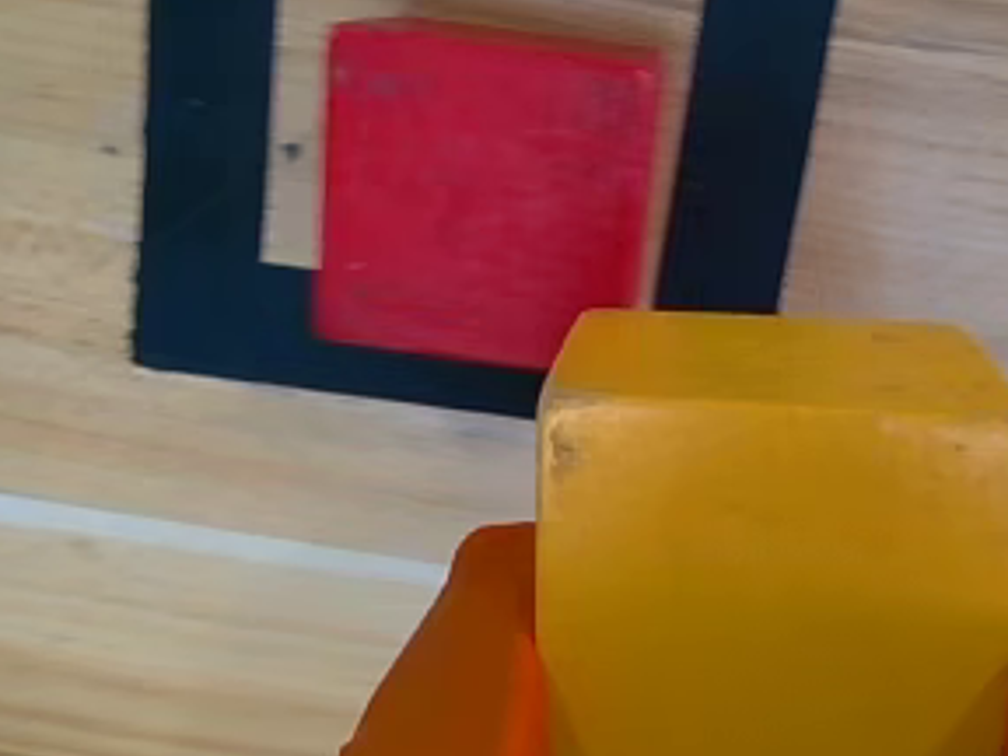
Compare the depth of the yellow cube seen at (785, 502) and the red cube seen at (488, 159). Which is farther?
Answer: The red cube is farther.
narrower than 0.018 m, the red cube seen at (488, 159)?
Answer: no
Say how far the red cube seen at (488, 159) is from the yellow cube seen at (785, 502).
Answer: About 0.090 m, straight-line.
